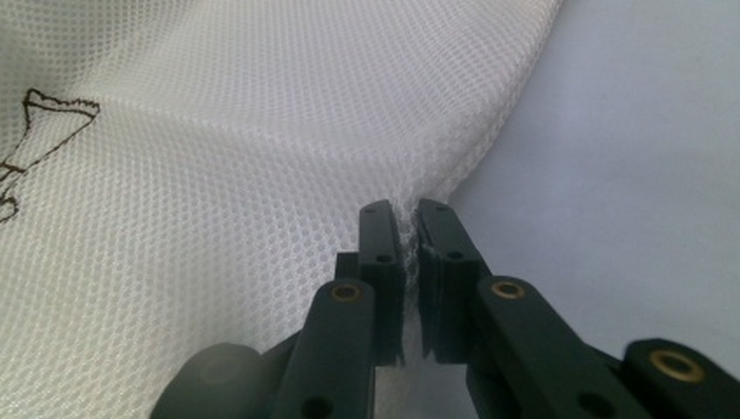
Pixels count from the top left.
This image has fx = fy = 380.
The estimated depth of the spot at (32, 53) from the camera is 21 cm.
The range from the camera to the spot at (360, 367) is 5 cm.
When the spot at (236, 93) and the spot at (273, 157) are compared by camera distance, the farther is the spot at (236, 93).
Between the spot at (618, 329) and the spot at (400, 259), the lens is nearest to the spot at (400, 259).
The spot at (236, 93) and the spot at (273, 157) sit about 6 cm from each other.
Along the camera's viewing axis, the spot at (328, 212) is 12 cm out.
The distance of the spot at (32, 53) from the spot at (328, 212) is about 21 cm.
